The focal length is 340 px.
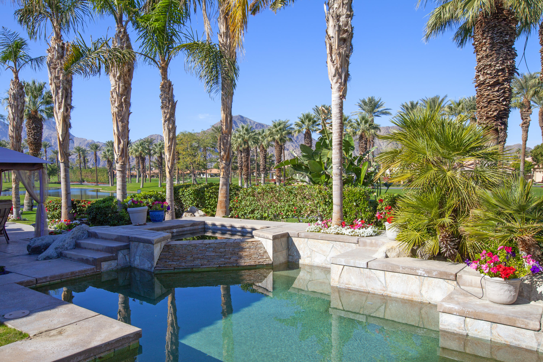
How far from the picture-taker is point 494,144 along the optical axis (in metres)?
8.19

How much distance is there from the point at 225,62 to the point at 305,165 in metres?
4.25

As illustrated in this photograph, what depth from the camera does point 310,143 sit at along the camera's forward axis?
42.6 meters

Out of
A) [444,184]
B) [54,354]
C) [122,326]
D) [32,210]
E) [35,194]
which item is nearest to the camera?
[54,354]

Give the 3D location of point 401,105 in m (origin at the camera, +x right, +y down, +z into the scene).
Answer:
(16.27, -9.48, 42.06)

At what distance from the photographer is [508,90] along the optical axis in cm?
951

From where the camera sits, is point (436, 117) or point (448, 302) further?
point (436, 117)

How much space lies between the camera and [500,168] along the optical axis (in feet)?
18.8

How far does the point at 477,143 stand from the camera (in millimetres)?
5797

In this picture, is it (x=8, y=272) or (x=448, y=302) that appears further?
(x=8, y=272)

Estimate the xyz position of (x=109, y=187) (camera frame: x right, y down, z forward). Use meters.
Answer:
(-29.44, 1.25, 61.06)

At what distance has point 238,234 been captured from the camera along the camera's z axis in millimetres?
10055

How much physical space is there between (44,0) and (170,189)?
7408 mm

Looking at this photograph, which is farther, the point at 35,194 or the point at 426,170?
the point at 35,194

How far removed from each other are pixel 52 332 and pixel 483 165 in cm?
685

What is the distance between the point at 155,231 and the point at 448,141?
275 inches

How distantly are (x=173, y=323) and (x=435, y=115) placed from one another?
5.66 metres

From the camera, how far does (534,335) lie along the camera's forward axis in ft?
12.9

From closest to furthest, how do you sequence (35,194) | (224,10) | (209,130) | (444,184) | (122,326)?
1. (122,326)
2. (444,184)
3. (35,194)
4. (224,10)
5. (209,130)

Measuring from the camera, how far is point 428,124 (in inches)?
238

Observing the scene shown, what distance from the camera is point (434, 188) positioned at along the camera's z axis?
5988 mm

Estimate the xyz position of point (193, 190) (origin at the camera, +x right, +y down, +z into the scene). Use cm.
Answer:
(-311, 37, 1332)

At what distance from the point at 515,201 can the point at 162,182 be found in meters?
71.5
